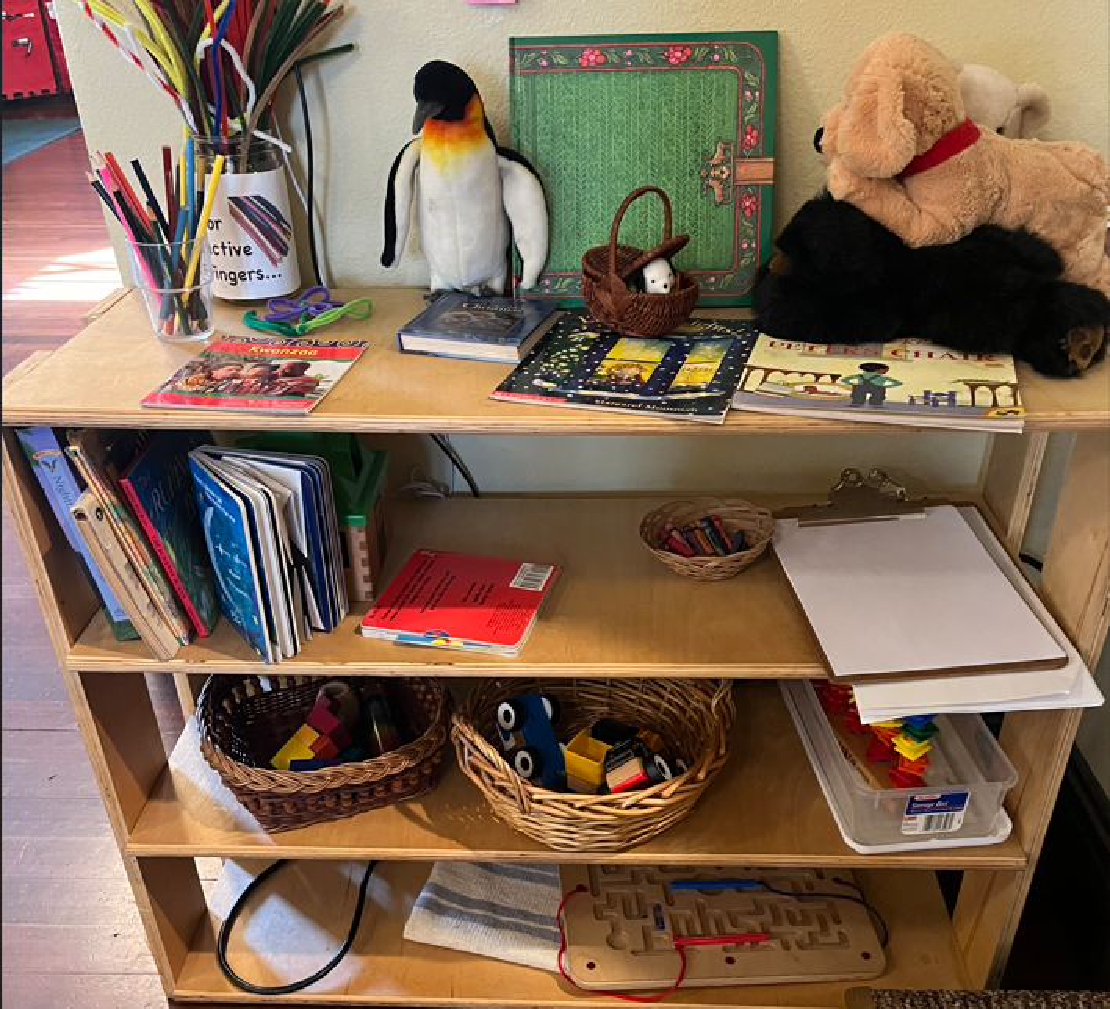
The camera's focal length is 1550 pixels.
distance camera the children's picture book at (883, 384)
A. 0.65 m B. 1.35 m C. 0.94 m D. 1.96 m
B. 1.35 m
distance camera the clear plastic bin
A. 1.51 m B. 1.03 m
A. 1.51 m
distance camera the clipboard
A. 1.52 m B. 0.79 m
A. 1.52 m
distance camera the wooden maze toy
A. 1.69 m B. 0.77 m
A. 1.69 m
distance camera the spot at pixel (910, 729)
A. 2.40 m B. 1.54 m
B. 1.54 m
distance camera the spot at pixel (811, 599)
A. 0.35 m B. 0.73 m C. 3.14 m D. 1.51 m
D. 1.51 m
How far does the camera sit from the spot at pixel (709, 179)?
A. 0.36 m B. 0.18 m C. 1.53 m D. 0.75 m
C. 1.53 m
